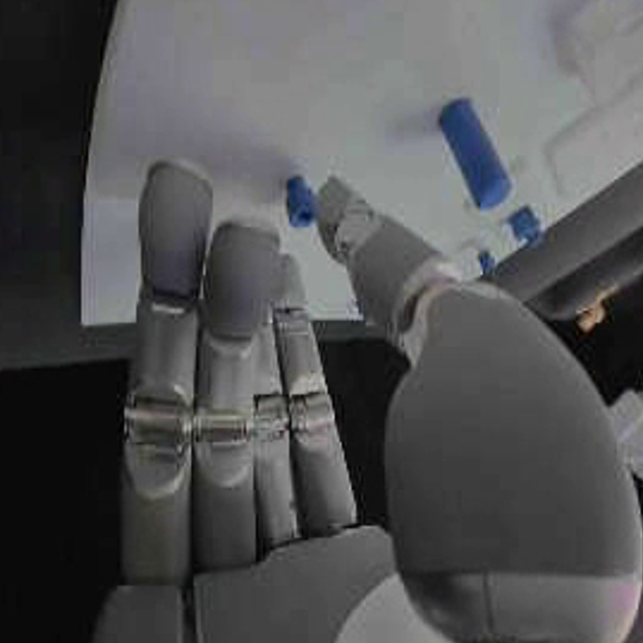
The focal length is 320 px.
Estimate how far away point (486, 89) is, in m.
0.122
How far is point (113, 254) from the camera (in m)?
0.127
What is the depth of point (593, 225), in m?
0.395
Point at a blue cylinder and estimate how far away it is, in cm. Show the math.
Location: (474, 154)
Endpoints: (448, 103), (497, 202)
Size in the image = √((497 - 448)² + (202 - 103)²) = 110 px
True size ≈ 4.1 cm
Depth = focal length · true size / size in the image = 320 · 4.1 / 110 = 11.9 cm
